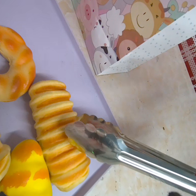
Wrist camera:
further back: the spot at pixel (97, 22) or the yellow bun located at (25, 192): the spot at pixel (97, 22)
closest to lens, the spot at pixel (134, 69) or the spot at pixel (58, 101): the spot at pixel (58, 101)
the spot at pixel (146, 136) camera distance: 40.2 cm
distance the yellow bun located at (25, 192) to the spot at pixel (146, 136): 29.6 cm
the spot at pixel (154, 102) camera depth: 46.6 cm
true distance the spot at pixel (134, 69) to the spot at pixel (97, 22): 17.6 cm
